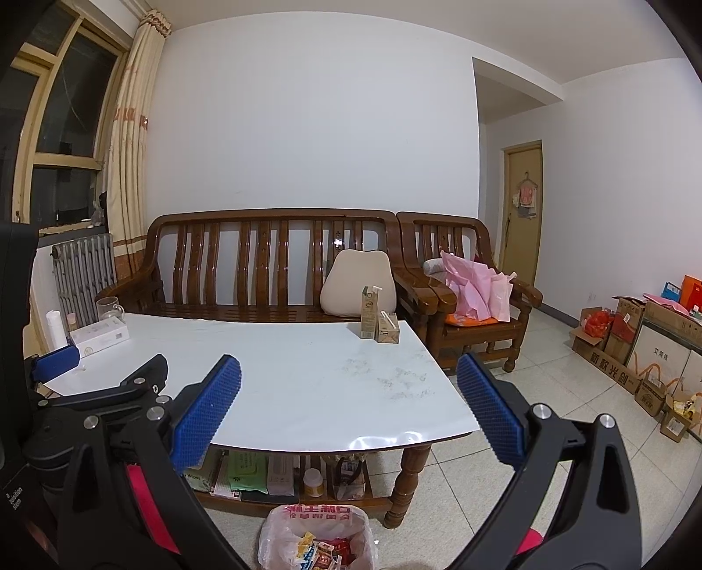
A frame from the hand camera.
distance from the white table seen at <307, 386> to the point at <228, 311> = 118 cm
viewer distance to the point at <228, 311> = 148 cm
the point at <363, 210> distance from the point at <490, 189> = 262 cm
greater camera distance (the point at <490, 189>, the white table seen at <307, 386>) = The point at <490, 189>
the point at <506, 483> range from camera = 64 cm
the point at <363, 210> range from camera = 167 cm
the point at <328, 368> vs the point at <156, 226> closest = The point at <328, 368>
